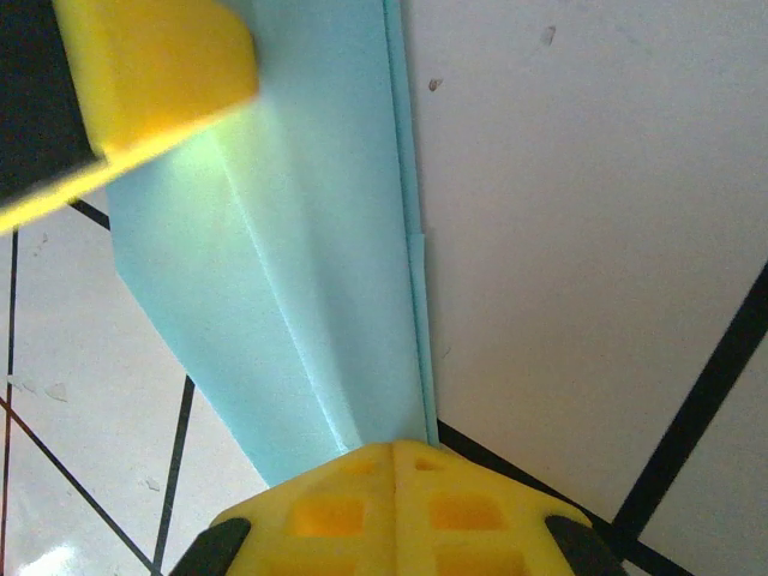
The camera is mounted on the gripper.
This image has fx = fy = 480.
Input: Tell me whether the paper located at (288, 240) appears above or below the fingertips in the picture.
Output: above
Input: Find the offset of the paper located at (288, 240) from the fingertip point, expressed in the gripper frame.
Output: left: 2.2 centimeters; up: 3.8 centimeters; forward: 2.6 centimeters
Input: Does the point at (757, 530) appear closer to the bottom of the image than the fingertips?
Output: yes
